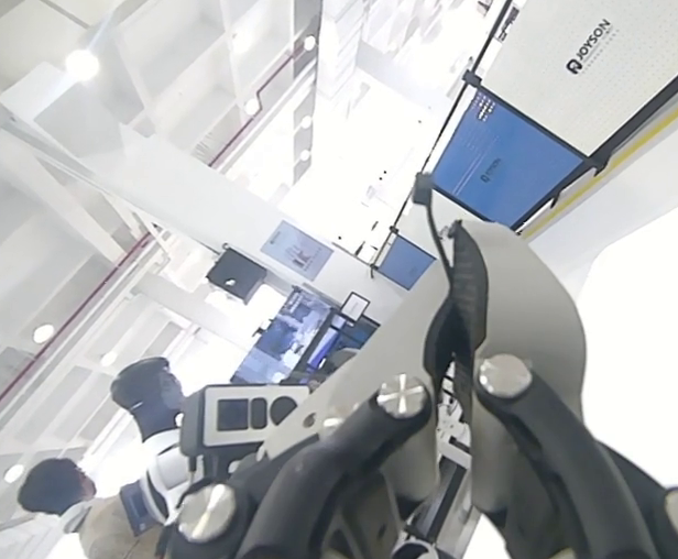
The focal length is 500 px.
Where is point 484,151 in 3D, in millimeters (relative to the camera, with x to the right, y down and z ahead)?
(960, -846, 3075)

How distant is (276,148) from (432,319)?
19.786 feet

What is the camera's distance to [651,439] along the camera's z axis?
381mm

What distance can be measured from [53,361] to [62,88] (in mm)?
2690

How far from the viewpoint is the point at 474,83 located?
269.0cm

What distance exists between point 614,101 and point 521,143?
68.1 centimetres

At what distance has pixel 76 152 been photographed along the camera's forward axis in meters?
3.524

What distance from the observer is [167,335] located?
5.683 meters

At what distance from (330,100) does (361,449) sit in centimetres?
619.4

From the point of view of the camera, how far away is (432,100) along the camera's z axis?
550.5cm

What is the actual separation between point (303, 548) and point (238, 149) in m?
5.617

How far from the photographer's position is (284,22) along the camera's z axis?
5.095 meters

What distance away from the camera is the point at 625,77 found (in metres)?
2.088

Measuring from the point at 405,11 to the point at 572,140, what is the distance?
3.863 metres

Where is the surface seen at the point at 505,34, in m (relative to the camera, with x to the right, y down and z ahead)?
(0.841, -1.260, 2.320)

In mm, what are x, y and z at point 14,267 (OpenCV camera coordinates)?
(-2294, -114, 4685)

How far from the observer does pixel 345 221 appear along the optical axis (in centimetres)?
576.0

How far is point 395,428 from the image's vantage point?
8.1cm
